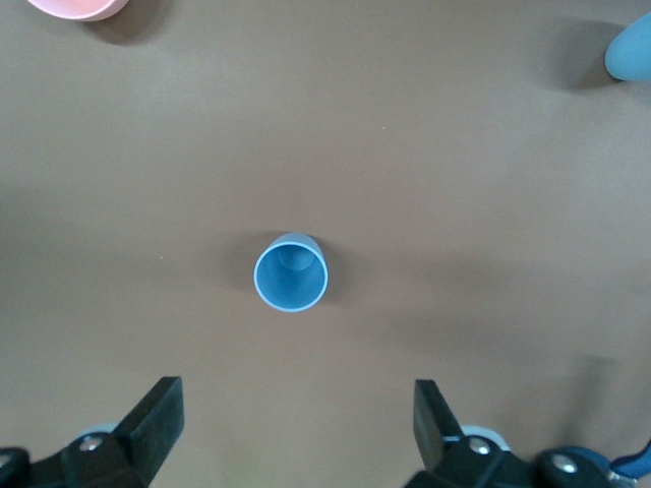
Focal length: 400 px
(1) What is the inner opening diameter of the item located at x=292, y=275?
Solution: 7.4 cm
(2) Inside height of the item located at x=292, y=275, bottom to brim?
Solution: 10.1 cm
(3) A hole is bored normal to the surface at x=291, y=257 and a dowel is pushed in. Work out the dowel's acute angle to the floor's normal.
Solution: 4 degrees
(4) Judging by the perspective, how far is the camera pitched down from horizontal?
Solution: 76 degrees
